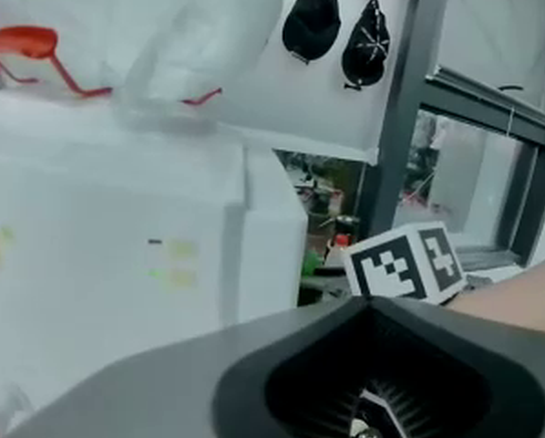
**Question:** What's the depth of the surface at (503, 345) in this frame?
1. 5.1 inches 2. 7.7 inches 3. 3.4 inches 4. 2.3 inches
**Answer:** 4.

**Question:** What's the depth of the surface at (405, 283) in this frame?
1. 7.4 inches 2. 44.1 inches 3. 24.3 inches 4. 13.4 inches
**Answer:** 1.

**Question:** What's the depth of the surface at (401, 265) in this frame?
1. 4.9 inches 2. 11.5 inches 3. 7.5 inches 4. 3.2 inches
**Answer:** 3.

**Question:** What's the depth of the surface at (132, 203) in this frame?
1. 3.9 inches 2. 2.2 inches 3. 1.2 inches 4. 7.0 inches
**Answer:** 1.

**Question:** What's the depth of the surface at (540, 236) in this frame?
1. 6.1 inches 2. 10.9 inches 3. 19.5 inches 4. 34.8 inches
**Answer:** 4.

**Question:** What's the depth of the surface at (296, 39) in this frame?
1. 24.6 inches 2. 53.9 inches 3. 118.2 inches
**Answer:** 1.

